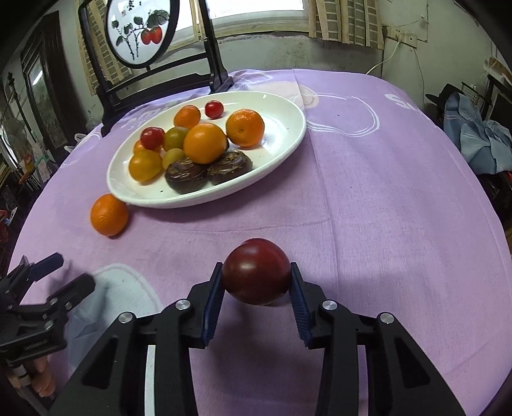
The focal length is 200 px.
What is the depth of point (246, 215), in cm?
16.9
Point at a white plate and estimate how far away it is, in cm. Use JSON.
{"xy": [285, 120], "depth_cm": 23.1}
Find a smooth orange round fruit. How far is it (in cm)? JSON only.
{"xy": [109, 212], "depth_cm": 15.3}
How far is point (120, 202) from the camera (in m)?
0.164
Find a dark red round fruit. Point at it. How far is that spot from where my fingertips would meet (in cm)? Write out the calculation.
Where the fingertips would meet: at (258, 272), depth: about 12.9 cm
Dark red round fruit: at (256, 275), depth: about 9.7 cm
Ahead = object depth - fingertip depth = 9.7 - 12.9 = -3.2 cm
Right of the fingertips: about -0.1 cm
Down from the fingertips: about -0.8 cm
Total distance = sqrt(ahead^2 + right^2 + down^2) = sqrt((-3.2)^2 + (-0.1)^2 + (-0.8)^2) = 3.3 cm
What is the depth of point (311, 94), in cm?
29.1
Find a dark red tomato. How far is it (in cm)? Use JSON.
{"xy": [152, 136], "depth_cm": 18.5}
